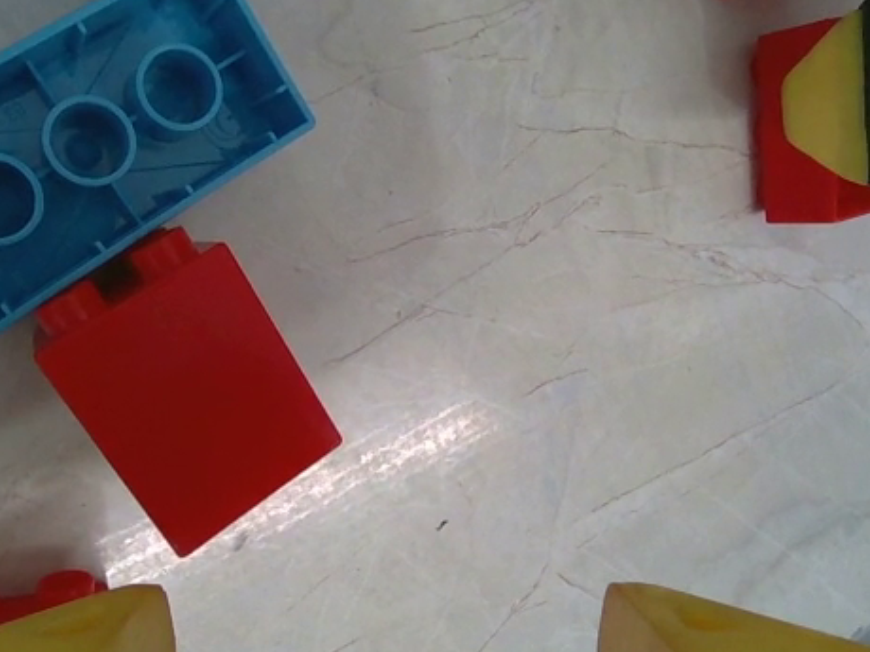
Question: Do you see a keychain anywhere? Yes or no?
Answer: No

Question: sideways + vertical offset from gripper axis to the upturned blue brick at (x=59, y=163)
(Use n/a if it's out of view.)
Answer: Left 4.7 cm, then up 4.9 cm

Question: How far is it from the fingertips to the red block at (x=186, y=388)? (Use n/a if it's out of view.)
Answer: 4.5 cm

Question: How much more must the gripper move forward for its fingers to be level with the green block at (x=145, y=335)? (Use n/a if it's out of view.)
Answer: n/a

